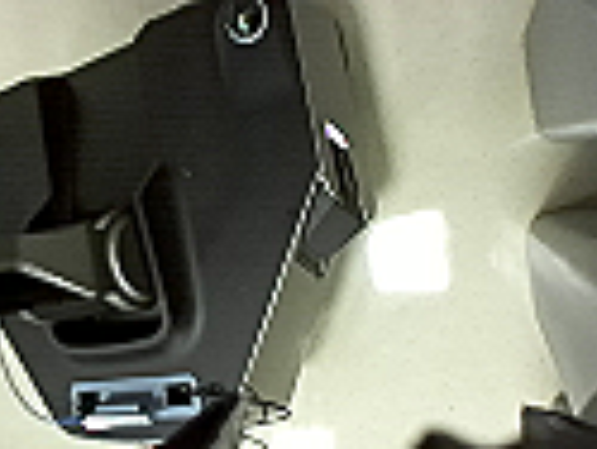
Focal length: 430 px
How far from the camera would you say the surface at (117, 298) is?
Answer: Looks like 50.2 centimetres.
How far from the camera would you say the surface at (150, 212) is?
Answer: Looks like 54.8 centimetres.
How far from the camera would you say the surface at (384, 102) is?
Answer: Looks like 73.6 centimetres.
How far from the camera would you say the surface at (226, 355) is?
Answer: Looks like 52.6 centimetres.
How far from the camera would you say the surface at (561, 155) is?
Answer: Looks like 65.4 centimetres.
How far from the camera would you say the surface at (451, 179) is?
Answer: Looks like 71.2 centimetres.
